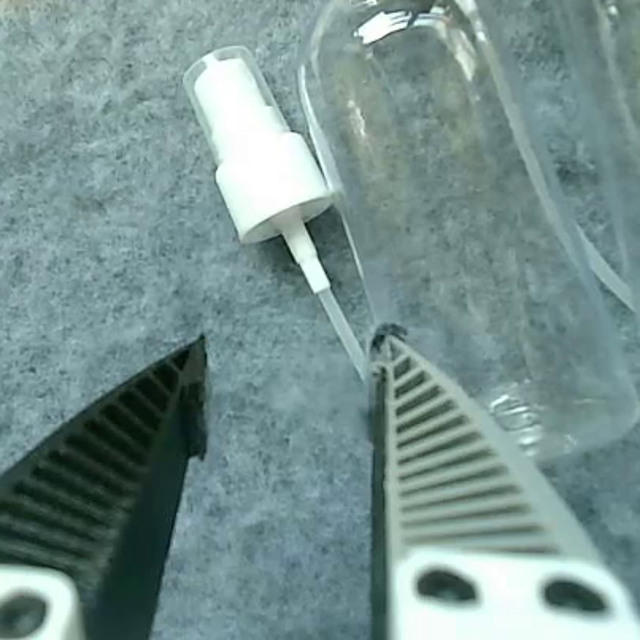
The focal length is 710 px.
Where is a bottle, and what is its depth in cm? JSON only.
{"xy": [461, 227], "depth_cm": 16.2}
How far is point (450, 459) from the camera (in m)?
0.093
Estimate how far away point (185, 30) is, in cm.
17.9
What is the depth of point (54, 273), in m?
0.184
